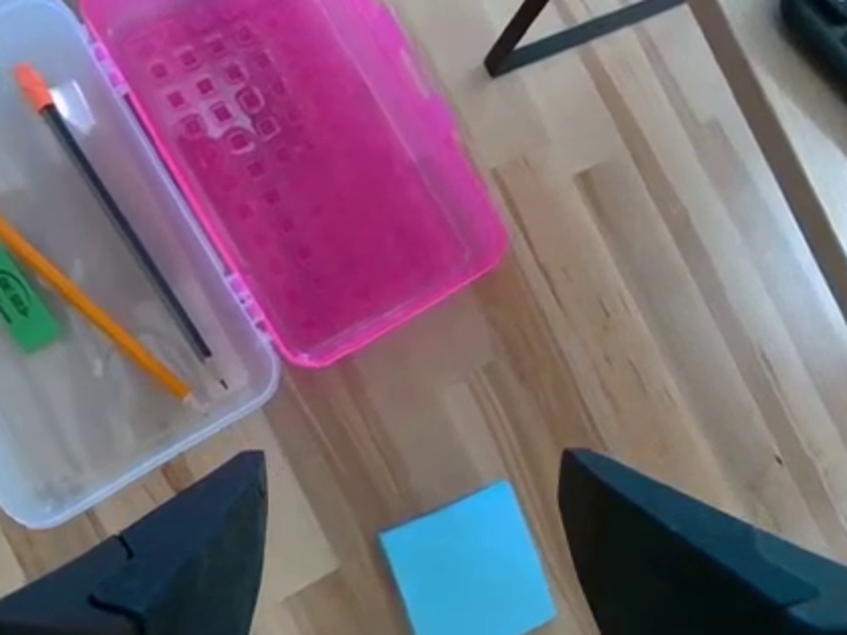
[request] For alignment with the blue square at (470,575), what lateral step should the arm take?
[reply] My estimate is 4.9 centimetres right.
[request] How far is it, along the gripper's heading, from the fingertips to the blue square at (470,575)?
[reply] Around 18.8 centimetres forward.
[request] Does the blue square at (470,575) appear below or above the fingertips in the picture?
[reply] The blue square at (470,575) appears below the fingertips in the picture.
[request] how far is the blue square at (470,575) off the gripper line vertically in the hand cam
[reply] Looks like 16.9 centimetres down.
